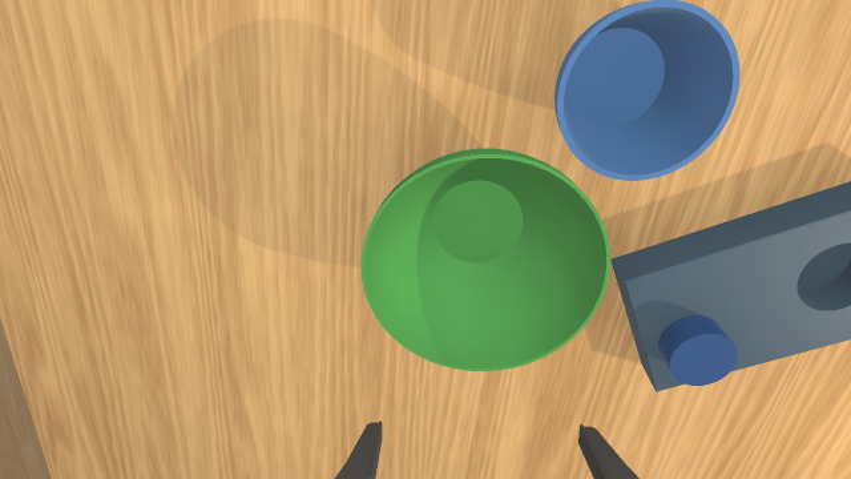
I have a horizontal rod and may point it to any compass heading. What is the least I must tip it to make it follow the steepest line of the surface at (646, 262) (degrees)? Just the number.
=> 90
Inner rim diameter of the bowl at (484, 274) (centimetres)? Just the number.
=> 8.4
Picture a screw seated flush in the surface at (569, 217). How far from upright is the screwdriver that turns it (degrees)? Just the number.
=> 61
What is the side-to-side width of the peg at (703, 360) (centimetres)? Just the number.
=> 2.7
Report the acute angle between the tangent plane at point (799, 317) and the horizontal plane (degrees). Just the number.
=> 0
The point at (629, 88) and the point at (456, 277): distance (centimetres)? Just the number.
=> 10.2
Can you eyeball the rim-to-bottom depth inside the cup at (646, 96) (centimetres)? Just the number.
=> 3.4
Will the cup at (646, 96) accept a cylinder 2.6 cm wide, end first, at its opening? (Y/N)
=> Y.
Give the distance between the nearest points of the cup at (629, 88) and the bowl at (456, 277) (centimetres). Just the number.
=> 0.6
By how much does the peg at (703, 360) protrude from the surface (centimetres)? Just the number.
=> 1.3
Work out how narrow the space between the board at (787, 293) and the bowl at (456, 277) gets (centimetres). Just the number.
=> 2.5
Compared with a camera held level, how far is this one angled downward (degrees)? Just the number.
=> 64
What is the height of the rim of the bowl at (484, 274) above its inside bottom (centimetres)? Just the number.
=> 4.4
